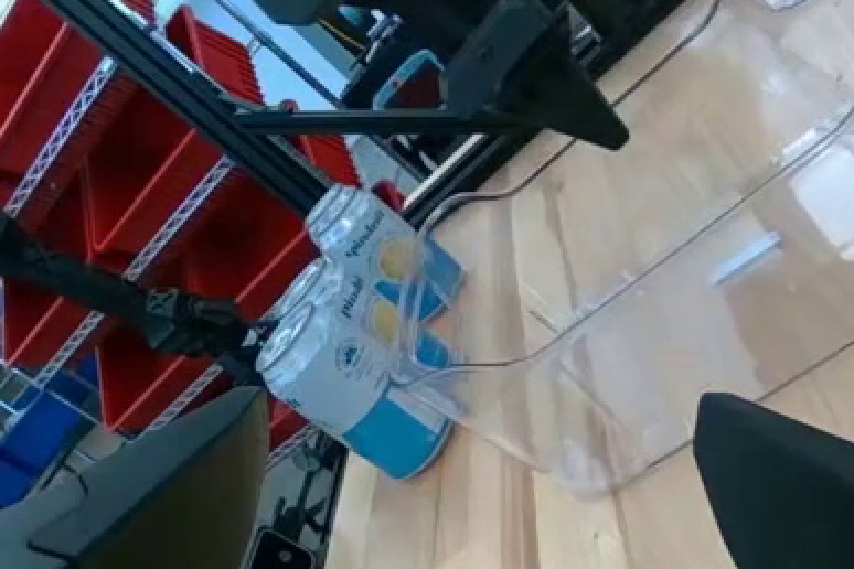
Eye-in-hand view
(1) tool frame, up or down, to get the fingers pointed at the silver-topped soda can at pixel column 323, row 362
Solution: down
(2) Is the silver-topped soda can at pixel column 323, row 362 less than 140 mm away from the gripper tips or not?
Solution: no
